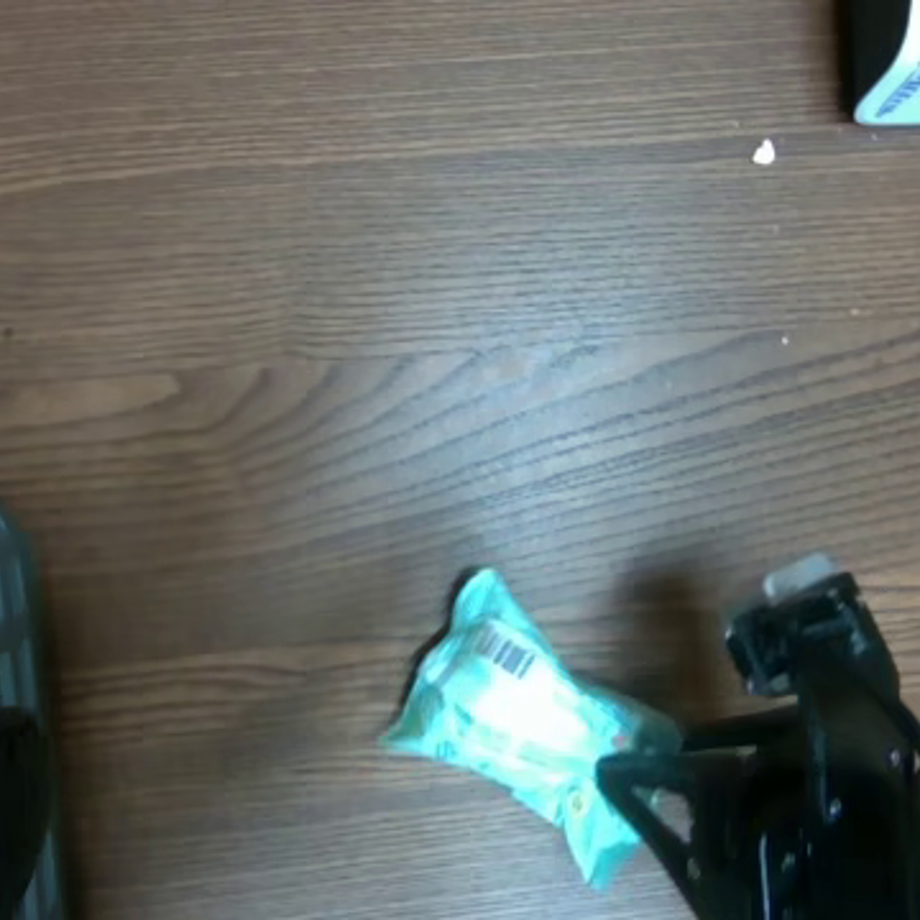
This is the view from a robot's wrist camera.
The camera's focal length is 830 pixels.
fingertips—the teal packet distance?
About 265 mm.
